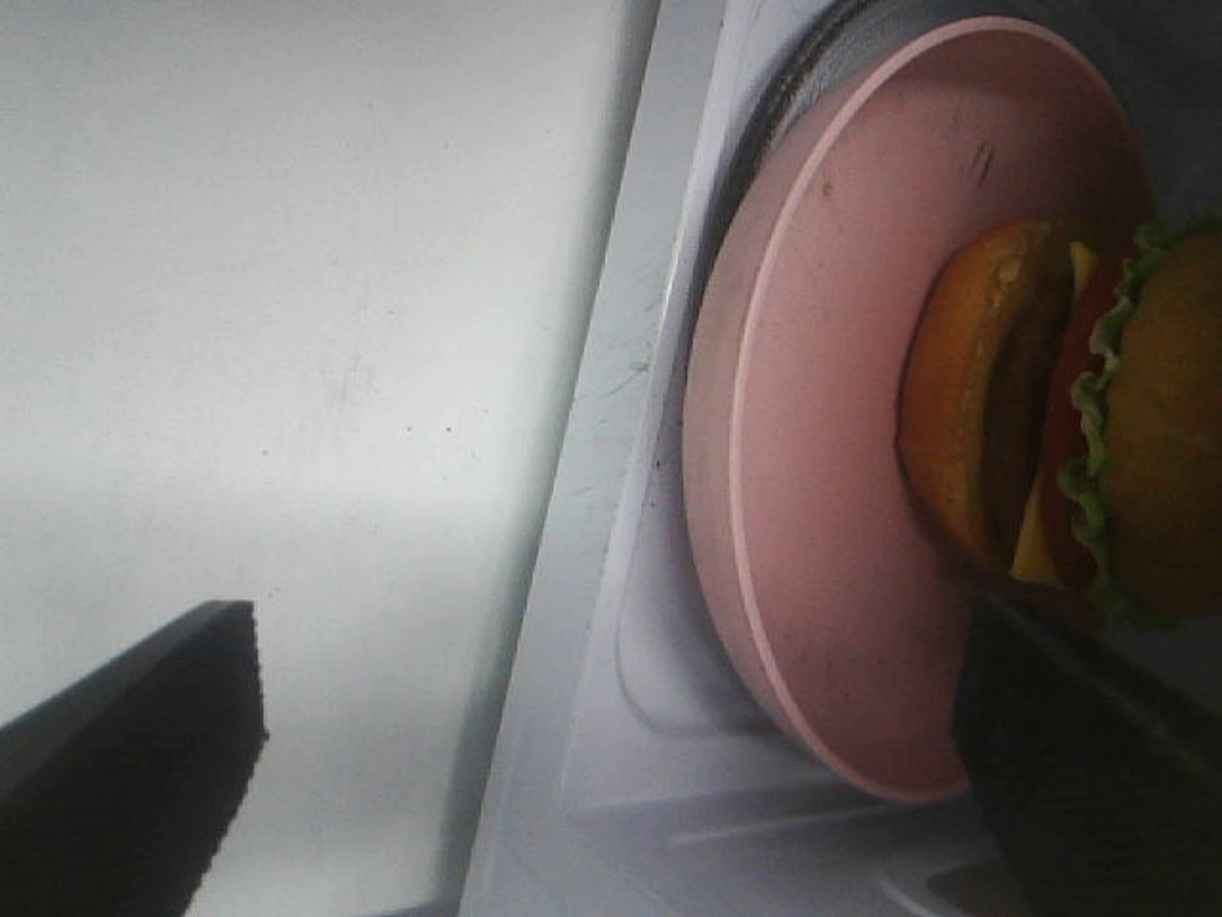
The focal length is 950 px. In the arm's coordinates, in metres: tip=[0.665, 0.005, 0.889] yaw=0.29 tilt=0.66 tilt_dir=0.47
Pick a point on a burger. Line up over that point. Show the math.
Burger: pixel (1070, 432)
Spot straight below the gripper: (248, 434)
Gap right in the image ≈ 0.166 m
Gap up in the image ≈ -0.002 m
Image right, in the arm's axes = (cos(yaw), sin(yaw)) = (cos(0.29), sin(0.29)) = (0.958, 0.286)
Image up, in the arm's axes = (-sin(yaw), cos(yaw)) = (-0.286, 0.958)
Move = gap right * image right + gap up * image up = 0.166 * (0.958, 0.286) + (-0.002) * (-0.286, 0.958) = (0.160, 0.046) m
Target = tip + move = (0.665, 0.005) + (0.160, 0.046) = (0.825, 0.051) m
Length of the move = sqrt(0.160^2 + 0.046^2) = 0.166 m
Lined up before moving (within 0.02 m)? 0.166 >= 0.02, so no
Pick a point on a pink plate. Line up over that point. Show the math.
Pink plate: pixel (820, 381)
Spot straight below the gripper: (248, 434)
Gap right in the image ≈ 0.142 m
Gap up in the image ≈ 0.005 m
Image right, in the arm's axes = (cos(yaw), sin(yaw)) = (cos(0.29), sin(0.29)) = (0.958, 0.286)
Image up, in the arm's axes = (-sin(yaw), cos(yaw)) = (-0.286, 0.958)
Move = gap right * image right + gap up * image up = 0.142 * (0.958, 0.286) + 0.005 * (-0.286, 0.958) = (0.135, 0.045) m
Target = tip + move = (0.665, 0.005) + (0.135, 0.045) = (0.800, 0.050) m
Length of the move = sqrt(0.135^2 + 0.045^2) = 0.142 m
Lined up before moving (within 0.02 m)? 0.142 >= 0.02, so no
